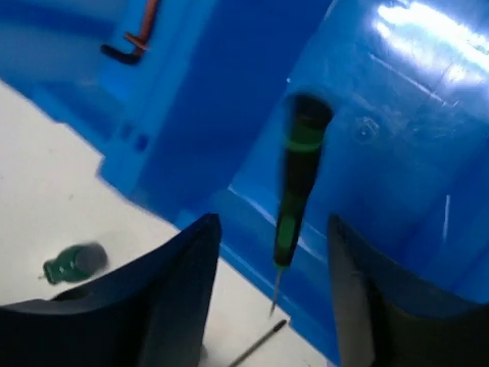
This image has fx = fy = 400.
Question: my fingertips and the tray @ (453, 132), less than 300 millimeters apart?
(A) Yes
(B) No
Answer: (A) Yes

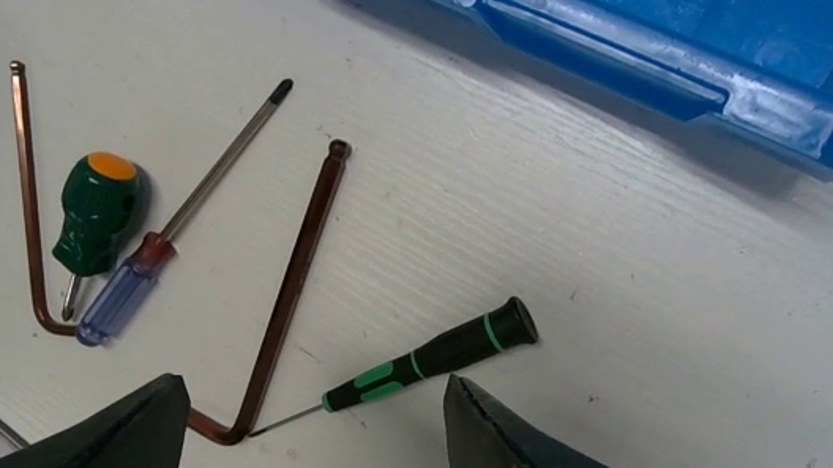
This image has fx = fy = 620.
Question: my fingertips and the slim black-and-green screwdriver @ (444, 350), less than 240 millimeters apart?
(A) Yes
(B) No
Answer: (A) Yes

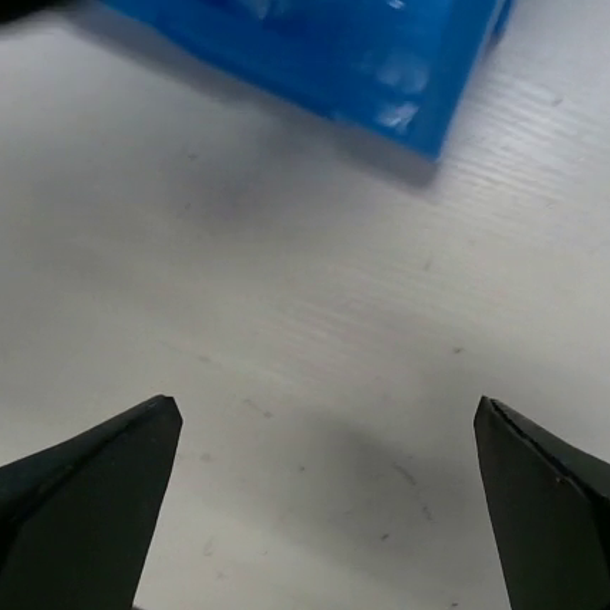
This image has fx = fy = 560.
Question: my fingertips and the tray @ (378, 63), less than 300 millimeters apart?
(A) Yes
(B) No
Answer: (A) Yes

